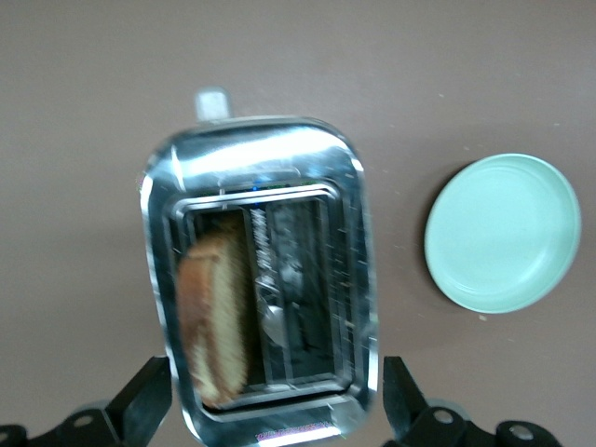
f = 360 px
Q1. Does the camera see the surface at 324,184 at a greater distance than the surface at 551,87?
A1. no

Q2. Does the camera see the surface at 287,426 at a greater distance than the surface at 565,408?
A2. no

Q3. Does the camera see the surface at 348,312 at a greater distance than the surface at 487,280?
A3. no

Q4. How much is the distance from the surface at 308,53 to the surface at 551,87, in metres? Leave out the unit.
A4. 0.300

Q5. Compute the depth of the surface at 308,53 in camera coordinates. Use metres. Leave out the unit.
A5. 0.396

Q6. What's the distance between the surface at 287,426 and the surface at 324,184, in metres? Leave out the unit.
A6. 0.182

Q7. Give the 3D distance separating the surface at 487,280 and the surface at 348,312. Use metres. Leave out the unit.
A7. 0.292

